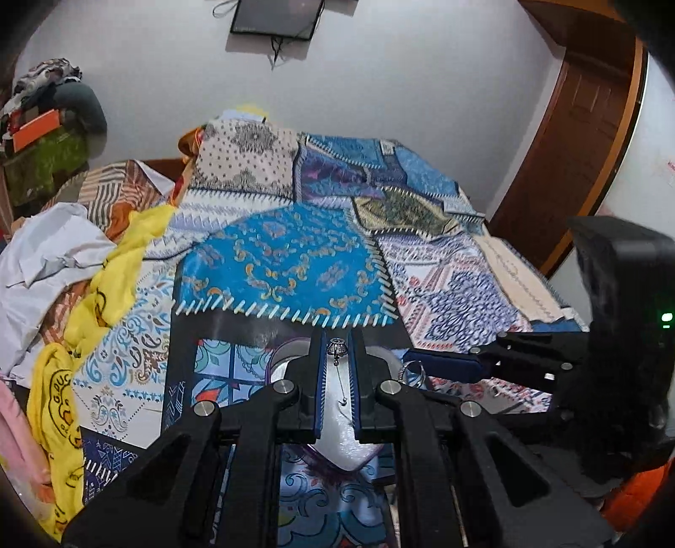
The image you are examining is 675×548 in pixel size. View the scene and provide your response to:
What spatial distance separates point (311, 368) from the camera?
0.089 metres

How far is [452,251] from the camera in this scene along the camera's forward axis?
1.106ft

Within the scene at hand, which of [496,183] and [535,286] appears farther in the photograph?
[496,183]

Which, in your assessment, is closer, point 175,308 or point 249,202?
point 175,308

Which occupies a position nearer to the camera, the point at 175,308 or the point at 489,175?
the point at 175,308

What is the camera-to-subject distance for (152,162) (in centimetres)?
63.7

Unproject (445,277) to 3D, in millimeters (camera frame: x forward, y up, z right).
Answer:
(299, -7, 131)

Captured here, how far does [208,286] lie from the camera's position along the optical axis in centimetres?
20.8

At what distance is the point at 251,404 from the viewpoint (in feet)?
0.232

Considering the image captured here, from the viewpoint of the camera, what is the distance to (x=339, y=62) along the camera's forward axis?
102.5 centimetres

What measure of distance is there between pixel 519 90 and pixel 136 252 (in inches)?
92.38

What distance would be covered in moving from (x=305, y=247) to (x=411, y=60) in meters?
1.470

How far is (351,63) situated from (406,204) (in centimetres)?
110.0

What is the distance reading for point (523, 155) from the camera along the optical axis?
1.627m

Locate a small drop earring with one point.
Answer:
[338, 352]

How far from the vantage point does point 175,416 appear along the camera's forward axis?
0.139m

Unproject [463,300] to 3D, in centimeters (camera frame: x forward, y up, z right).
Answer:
(25.5, -3.1, 13.4)

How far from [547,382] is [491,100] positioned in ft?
6.574
